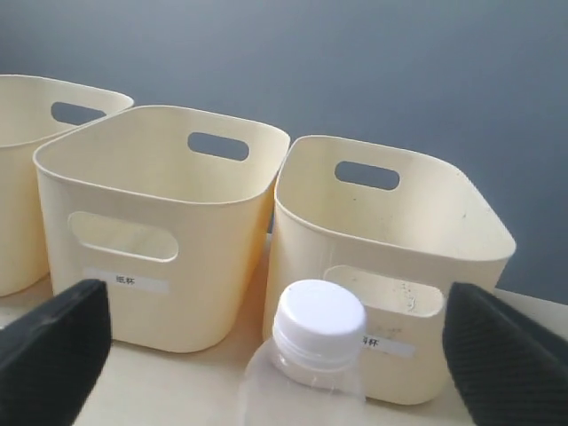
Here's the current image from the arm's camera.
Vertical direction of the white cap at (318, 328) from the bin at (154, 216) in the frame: down
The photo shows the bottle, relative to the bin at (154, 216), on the right.
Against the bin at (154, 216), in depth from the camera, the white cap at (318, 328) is closer.
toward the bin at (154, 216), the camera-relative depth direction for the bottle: farther
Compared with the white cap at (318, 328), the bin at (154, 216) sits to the left in the photo.
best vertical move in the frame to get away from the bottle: up
